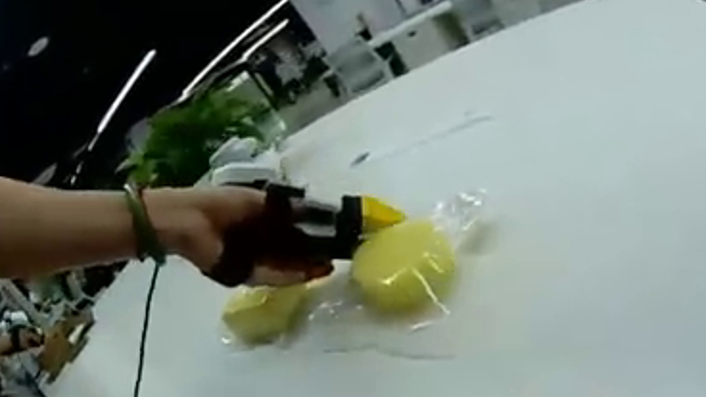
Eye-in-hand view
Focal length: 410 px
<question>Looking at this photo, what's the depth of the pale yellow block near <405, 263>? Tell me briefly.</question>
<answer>In camera coordinates, the pale yellow block near <405, 263> has a depth of 30.8 cm.</answer>
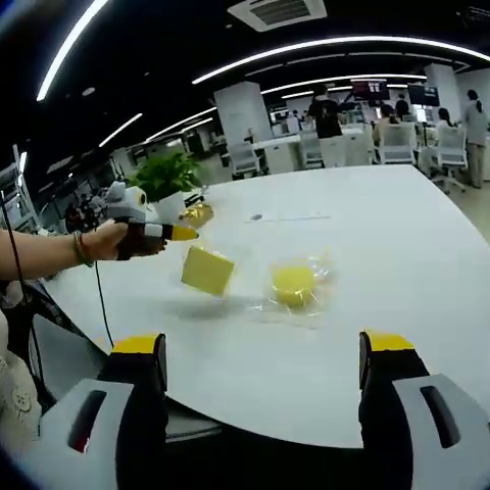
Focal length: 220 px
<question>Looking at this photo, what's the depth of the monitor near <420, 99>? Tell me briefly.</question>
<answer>In camera coordinates, the monitor near <420, 99> has a depth of 212.6 cm.</answer>
